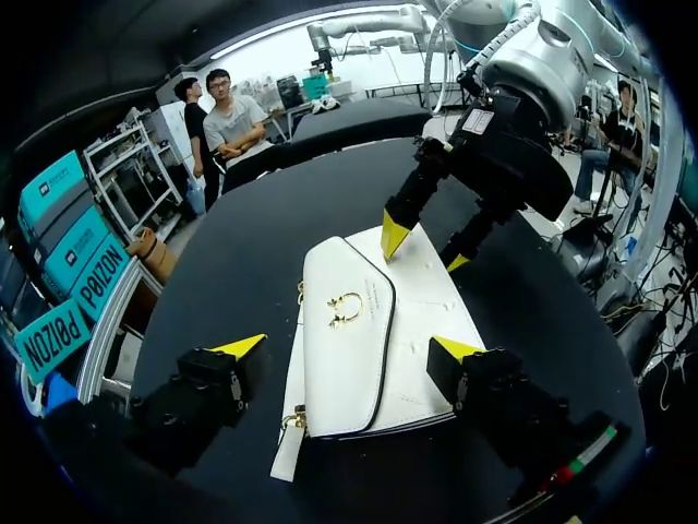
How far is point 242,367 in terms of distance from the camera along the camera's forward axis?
78mm

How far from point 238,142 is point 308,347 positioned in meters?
1.707

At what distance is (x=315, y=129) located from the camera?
1109 mm

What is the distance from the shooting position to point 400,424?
0.116 m

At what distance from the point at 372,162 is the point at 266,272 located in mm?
389

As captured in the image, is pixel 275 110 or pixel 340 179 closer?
pixel 340 179

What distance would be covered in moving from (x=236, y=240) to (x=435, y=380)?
45.2cm

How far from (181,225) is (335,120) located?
349.3cm

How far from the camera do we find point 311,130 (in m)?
1.122

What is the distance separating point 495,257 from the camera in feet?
0.828

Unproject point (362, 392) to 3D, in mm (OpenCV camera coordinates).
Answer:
(9, 89, 137)

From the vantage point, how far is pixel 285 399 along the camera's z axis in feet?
0.625

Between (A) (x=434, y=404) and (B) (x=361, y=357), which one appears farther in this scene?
(B) (x=361, y=357)

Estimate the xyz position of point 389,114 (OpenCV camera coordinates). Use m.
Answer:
(0.211, -0.747, 1.003)

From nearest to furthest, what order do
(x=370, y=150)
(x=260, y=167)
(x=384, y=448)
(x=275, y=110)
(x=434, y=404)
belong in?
(x=434, y=404) → (x=384, y=448) → (x=370, y=150) → (x=260, y=167) → (x=275, y=110)

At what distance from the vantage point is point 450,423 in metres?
0.144

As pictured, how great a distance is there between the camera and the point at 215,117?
1.257 meters

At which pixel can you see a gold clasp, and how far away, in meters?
(344,308), 0.192 meters
